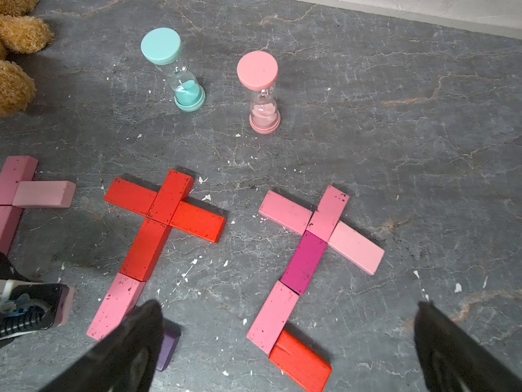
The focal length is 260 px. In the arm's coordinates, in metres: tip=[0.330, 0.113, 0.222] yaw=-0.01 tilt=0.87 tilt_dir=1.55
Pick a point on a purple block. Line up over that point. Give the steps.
Purple block: at (309, 253)
Going straight down, the gripper lands at: (290, 294)
Error right in the image ≈ 0.021 m
Error up in the image ≈ 0.040 m
Image right, in the arm's axes = (cos(yaw), sin(yaw)) = (cos(-0.01), sin(-0.01)) = (1.000, -0.010)
Image up, in the arm's axes = (-sin(yaw), cos(yaw)) = (0.010, 1.000)
Move = error right × image right + error up × image up = 0.021 × (1.000, -0.010) + 0.040 × (0.010, 1.000) = (0.021, 0.040) m
New position = tip + move = (0.330, 0.113) + (0.021, 0.040) = (0.351, 0.153) m
Distance to move = √(0.021² + 0.040²) = 0.045 m
Lined up before moving (within 0.02 m)? 0.045 ≥ 0.02, so no
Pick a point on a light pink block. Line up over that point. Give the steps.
Light pink block: at (38, 194)
Going straight down, the gripper lands at: (290, 294)
Error right in the image ≈ -0.309 m
Error up in the image ≈ 0.100 m
Image right, in the arm's axes = (cos(yaw), sin(yaw)) = (cos(-0.01), sin(-0.01)) = (1.000, -0.010)
Image up, in the arm's axes = (-sin(yaw), cos(yaw)) = (0.010, 1.000)
Move = error right × image right + error up × image up = -0.309 × (1.000, -0.010) + 0.100 × (0.010, 1.000) = (-0.308, 0.103) m
New position = tip + move = (0.330, 0.113) + (-0.308, 0.103) = (0.022, 0.216) m
Distance to move = √((-0.308)² + 0.103²) = 0.325 m
Lined up before moving (within 0.02 m)? 0.325 ≥ 0.02, so no
